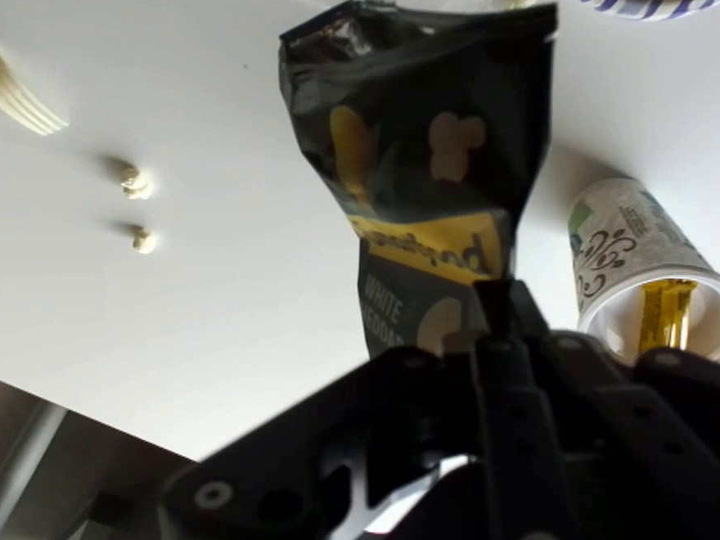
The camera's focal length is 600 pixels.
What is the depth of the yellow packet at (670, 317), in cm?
31.3
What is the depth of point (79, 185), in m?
0.433
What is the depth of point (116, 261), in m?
0.478
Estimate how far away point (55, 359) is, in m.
0.560
